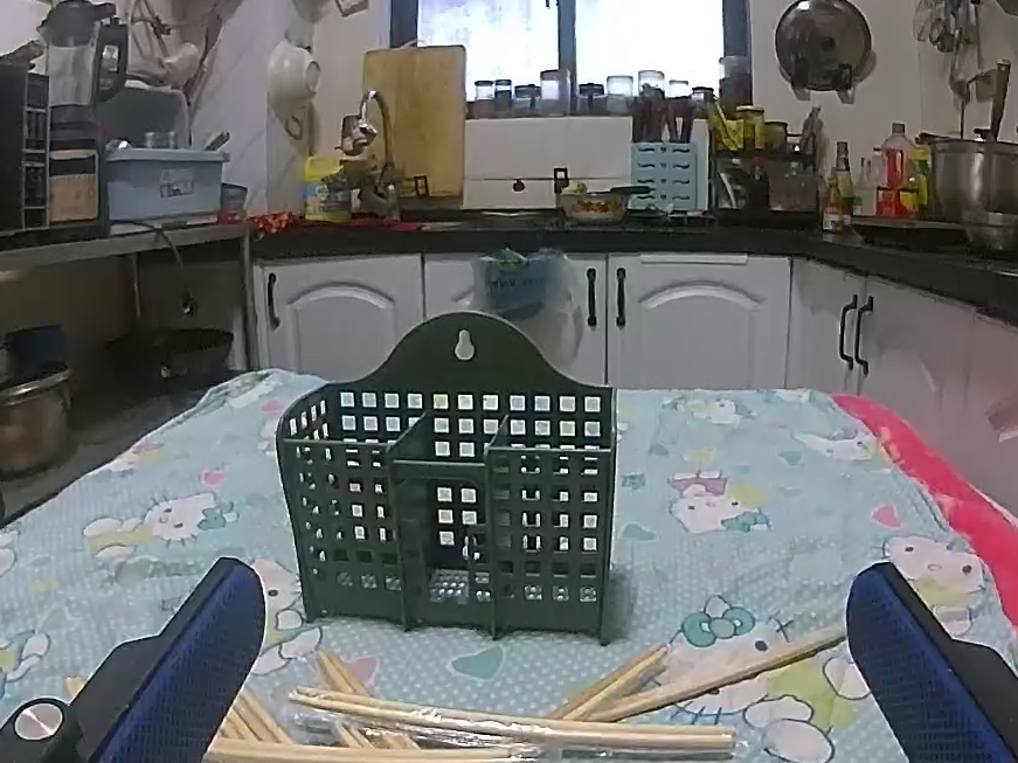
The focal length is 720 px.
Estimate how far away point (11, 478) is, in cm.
87.6
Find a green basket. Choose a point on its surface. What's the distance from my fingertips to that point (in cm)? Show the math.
Where the fingertips would meet: at (563, 569), depth ~ 12.9 cm
Green basket: at (449, 487), depth ~ 36.3 cm
Forward = object depth - fingertip depth = 36.3 - 12.9 = 23.4 cm
Right of the fingertips ~ -5.6 cm
Down from the fingertips ~ 2.3 cm
Straight-line distance = sqrt(forward**2 + right**2 + down**2) = sqrt(23.4**2 + (-5.6)**2 + 2.3**2) = 24.2 cm
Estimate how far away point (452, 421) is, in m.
0.422
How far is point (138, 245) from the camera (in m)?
1.149
